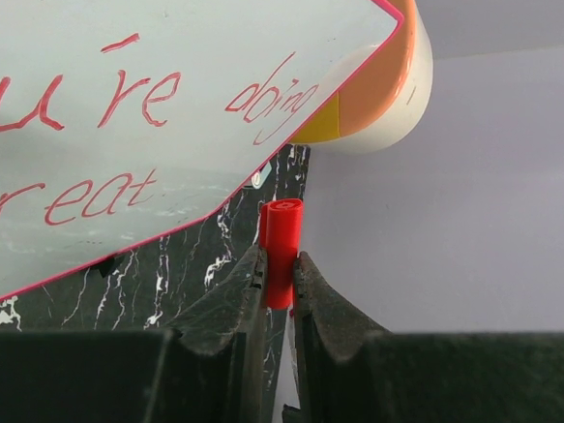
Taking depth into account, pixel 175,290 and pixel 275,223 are 15.3 in apart.
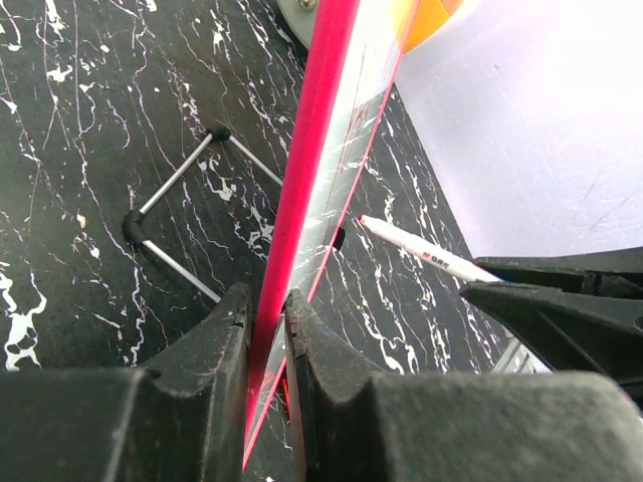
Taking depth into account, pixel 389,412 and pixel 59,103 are 12.6 in apart.
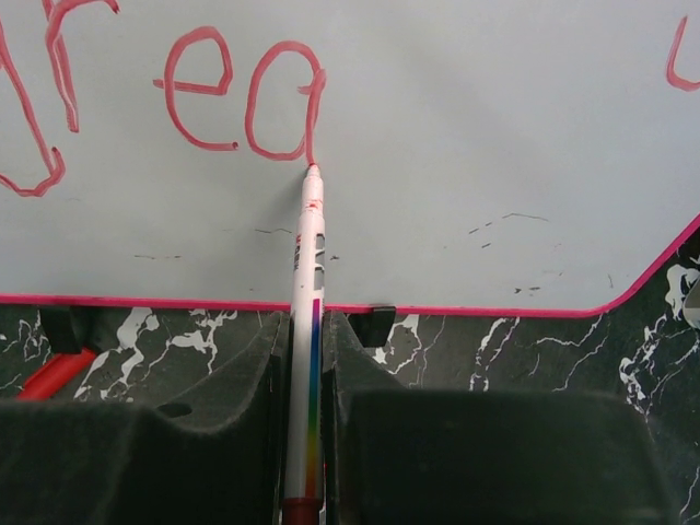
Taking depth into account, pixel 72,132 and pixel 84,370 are 5.4 in apart.
